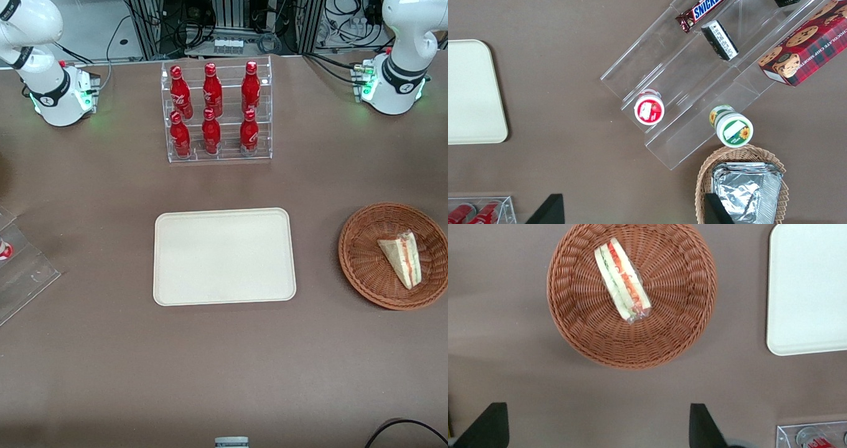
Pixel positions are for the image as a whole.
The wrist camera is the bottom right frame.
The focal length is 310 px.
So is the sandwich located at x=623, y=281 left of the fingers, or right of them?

right

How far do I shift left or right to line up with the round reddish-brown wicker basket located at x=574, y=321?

Estimate: 7.7 centimetres to the left.

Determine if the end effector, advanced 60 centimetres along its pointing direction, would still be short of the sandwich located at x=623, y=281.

no

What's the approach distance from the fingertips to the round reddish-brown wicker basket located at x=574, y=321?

Around 40.6 centimetres forward.

